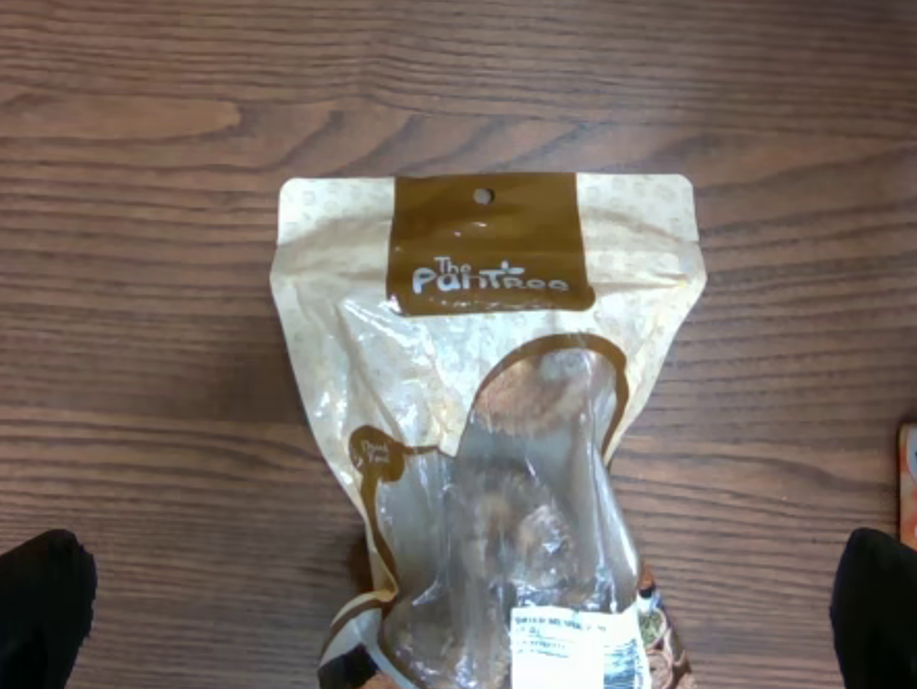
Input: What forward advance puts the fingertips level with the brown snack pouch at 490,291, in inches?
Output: ~5.5 inches
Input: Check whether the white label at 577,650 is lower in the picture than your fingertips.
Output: Yes
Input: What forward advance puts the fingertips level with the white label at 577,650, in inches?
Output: ~3.4 inches
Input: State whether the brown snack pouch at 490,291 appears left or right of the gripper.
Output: Right
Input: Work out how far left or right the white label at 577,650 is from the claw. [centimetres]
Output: 4.5 centimetres to the right
